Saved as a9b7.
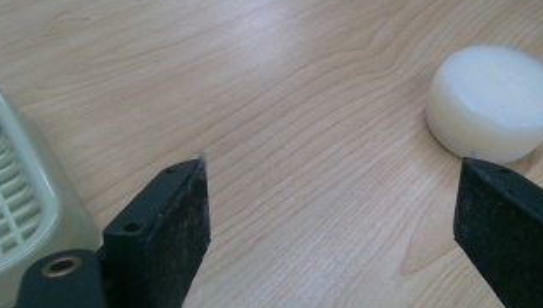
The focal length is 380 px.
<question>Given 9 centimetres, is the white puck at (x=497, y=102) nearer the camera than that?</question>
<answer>no</answer>
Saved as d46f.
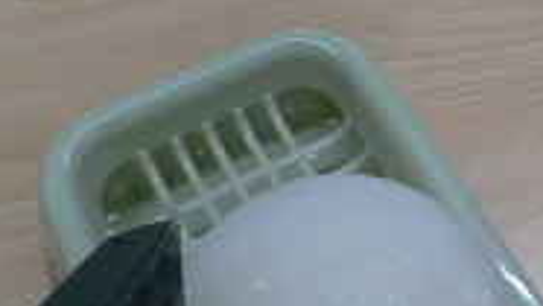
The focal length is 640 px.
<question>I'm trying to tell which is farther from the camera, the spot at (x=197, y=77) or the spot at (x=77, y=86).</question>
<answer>the spot at (x=77, y=86)</answer>
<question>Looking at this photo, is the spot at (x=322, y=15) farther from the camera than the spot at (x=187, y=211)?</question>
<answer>yes</answer>
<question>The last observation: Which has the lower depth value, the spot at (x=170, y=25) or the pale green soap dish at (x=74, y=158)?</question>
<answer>the pale green soap dish at (x=74, y=158)</answer>
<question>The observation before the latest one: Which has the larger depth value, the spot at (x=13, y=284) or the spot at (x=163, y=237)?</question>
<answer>the spot at (x=13, y=284)</answer>
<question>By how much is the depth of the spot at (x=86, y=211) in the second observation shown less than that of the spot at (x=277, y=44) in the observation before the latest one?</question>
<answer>12.3 centimetres</answer>
